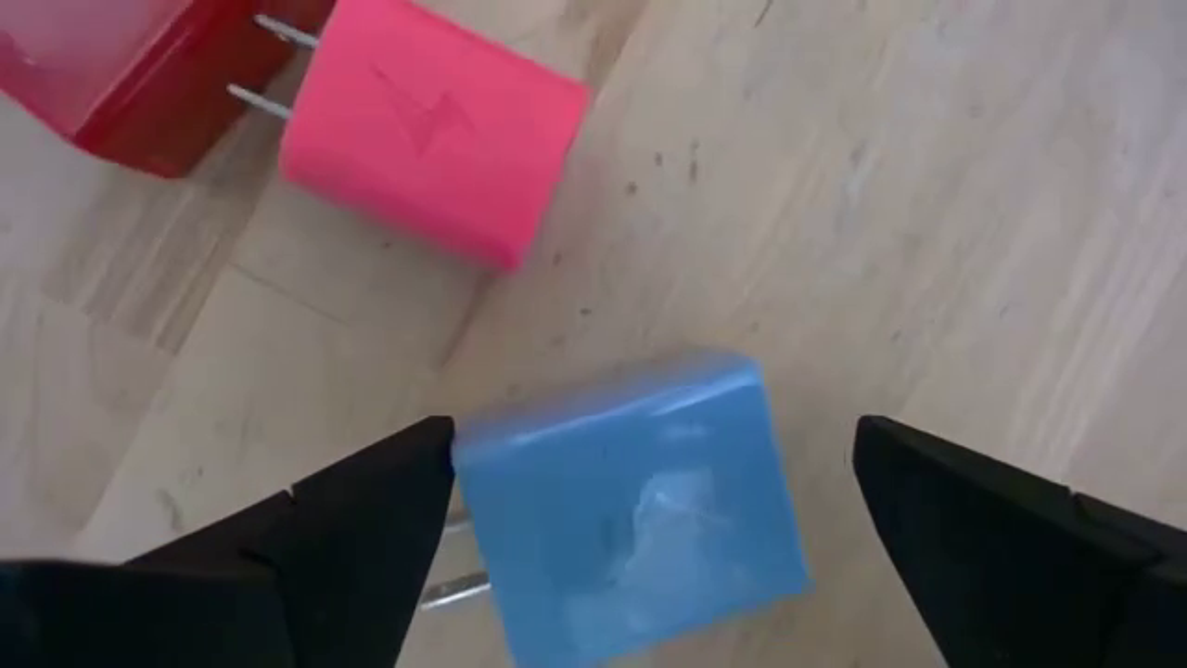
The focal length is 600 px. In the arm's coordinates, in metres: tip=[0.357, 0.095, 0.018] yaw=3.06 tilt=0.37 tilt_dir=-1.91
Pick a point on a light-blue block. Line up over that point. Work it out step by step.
Light-blue block: pixel (631, 505)
Spot straight below the gripper: (654, 438)
Error right in the picture ≈ -0.005 m
Error up in the picture ≈ -0.009 m
Picture right, in the arm's axes = (cos(yaw), sin(yaw)) = (cos(3.06), sin(3.06)) = (-0.997, 0.082)
Picture up, in the arm's axes = (-sin(yaw), cos(yaw)) = (-0.082, -0.997)
Move = error right × picture right + error up × picture up = -0.005 × (-0.997, 0.082) + (-0.009) × (-0.082, -0.997) = (0.006, 0.009) m
Target = tip + move = (0.357, 0.095) + (0.006, 0.009) = (0.363, 0.104) m
Distance to move = √(0.006² + 0.009²) = 0.011 m
Lined up already (within 0.02 m)? 0.011 < 0.02, so yes
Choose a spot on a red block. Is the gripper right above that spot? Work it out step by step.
Red block: pixel (101, 75)
Spot straight below the gripper: (654, 438)
Error right in the picture ≈ -0.083 m
Error up in the picture ≈ 0.055 m
Picture right, in the arm's axes = (cos(yaw), sin(yaw)) = (cos(3.06), sin(3.06)) = (-0.997, 0.082)
Picture up, in the arm's axes = (-sin(yaw), cos(yaw)) = (-0.082, -0.997)
Move = error right × picture right + error up × picture up = -0.083 × (-0.997, 0.082) + 0.055 × (-0.082, -0.997) = (0.078, -0.062) m
Target = tip + move = (0.357, 0.095) + (0.078, -0.062) = (0.435, 0.033) m
Distance to move = √(0.078² + (-0.062)²) = 0.100 m
Lined up (within 0.02 m)? 0.100 ≥ 0.02, so no
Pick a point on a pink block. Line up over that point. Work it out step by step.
Pink block: pixel (434, 127)
Spot straight below the gripper: (654, 438)
Error right in the picture ≈ -0.036 m
Error up in the picture ≈ 0.048 m
Picture right, in the arm's axes = (cos(yaw), sin(yaw)) = (cos(3.06), sin(3.06)) = (-0.997, 0.082)
Picture up, in the arm's axes = (-sin(yaw), cos(yaw)) = (-0.082, -0.997)
Move = error right × picture right + error up × picture up = -0.036 × (-0.997, 0.082) + 0.048 × (-0.082, -0.997) = (0.032, -0.051) m
Target = tip + move = (0.357, 0.095) + (0.032, -0.051) = (0.389, 0.044) m
Distance to move = √(0.032² + (-0.051)²) = 0.060 m
Lined up already (within 0.02 m)? 0.060 ≥ 0.02, so no
